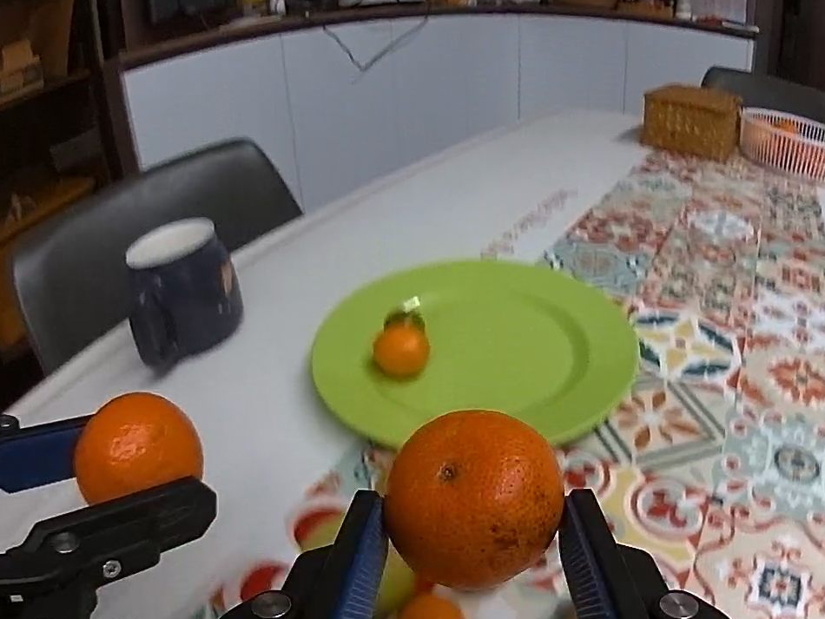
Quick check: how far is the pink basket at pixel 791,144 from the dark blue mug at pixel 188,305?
90.7 cm
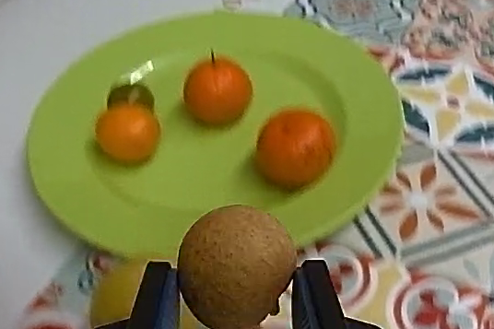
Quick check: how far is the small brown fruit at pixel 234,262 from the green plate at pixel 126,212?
18.4 cm
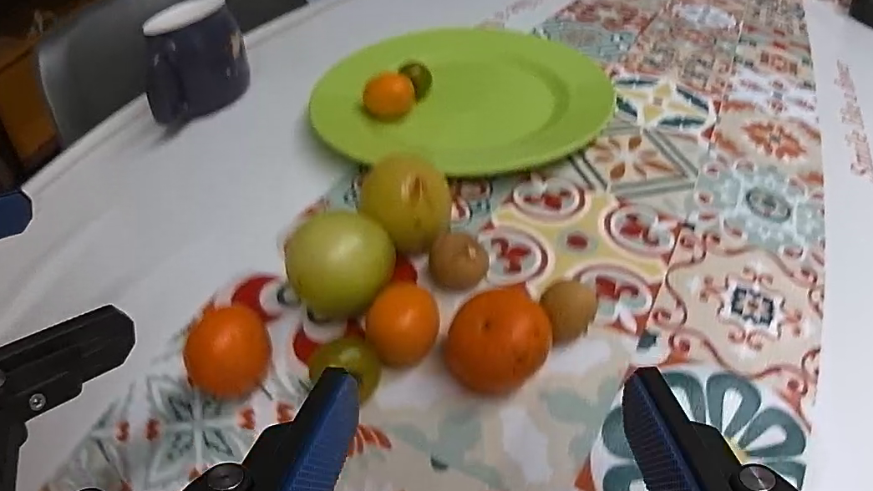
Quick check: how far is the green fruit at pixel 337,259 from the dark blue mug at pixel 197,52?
26.8 cm
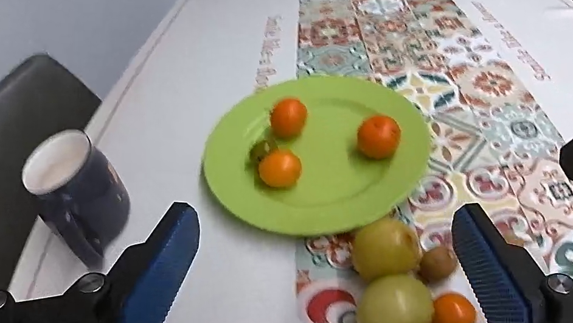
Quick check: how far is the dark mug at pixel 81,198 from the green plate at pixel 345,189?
23.4 cm
